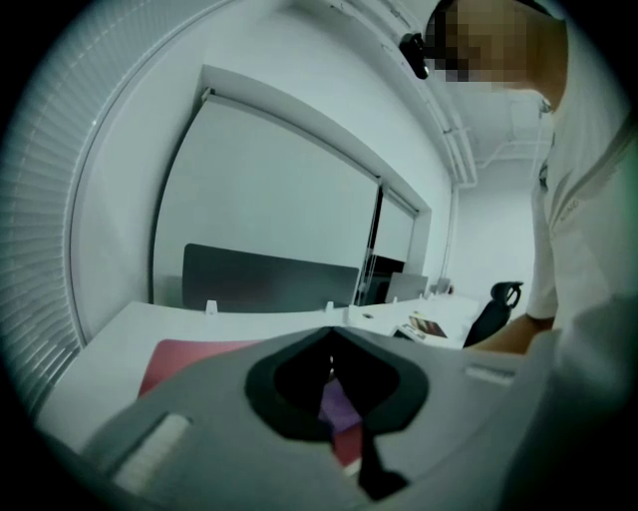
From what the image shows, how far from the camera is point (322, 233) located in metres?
0.924

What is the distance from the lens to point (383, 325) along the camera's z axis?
71.2 cm

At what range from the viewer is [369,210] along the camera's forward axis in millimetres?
1138

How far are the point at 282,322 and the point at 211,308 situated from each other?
0.277 metres

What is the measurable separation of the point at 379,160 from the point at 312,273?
0.931 metres

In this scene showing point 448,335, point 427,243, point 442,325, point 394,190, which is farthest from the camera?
point 427,243

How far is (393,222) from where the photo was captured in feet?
4.668

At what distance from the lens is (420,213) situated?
5.369 feet

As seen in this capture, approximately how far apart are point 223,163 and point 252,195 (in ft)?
0.688

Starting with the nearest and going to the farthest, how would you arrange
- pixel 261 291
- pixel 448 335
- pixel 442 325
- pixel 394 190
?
pixel 261 291
pixel 448 335
pixel 442 325
pixel 394 190

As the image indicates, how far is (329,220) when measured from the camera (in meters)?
0.940

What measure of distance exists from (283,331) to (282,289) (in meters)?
0.176

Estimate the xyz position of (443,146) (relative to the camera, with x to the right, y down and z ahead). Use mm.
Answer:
(1740, -1577, 1584)

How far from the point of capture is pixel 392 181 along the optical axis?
3.888 feet

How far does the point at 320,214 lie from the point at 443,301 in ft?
5.413

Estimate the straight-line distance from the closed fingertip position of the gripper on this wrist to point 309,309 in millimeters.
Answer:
647

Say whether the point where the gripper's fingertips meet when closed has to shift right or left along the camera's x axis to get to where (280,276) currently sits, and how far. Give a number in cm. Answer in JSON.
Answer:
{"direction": "left", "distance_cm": 19.1}

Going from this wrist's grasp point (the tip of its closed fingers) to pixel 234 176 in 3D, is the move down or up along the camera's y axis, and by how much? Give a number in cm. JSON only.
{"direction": "up", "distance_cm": 41.7}

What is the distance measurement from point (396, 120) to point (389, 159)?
0.517 meters

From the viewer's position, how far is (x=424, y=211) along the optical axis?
62.70 inches

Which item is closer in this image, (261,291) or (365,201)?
(261,291)

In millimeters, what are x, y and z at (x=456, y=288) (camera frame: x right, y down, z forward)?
(2334, 641, 2137)

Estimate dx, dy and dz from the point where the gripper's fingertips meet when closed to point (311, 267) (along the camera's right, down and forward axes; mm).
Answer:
(-69, 14, 563)

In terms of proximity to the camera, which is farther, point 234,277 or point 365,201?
point 365,201

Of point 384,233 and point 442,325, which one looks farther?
point 384,233

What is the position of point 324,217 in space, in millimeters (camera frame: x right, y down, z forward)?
(-3, -224, 916)

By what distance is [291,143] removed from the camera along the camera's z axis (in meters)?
0.727
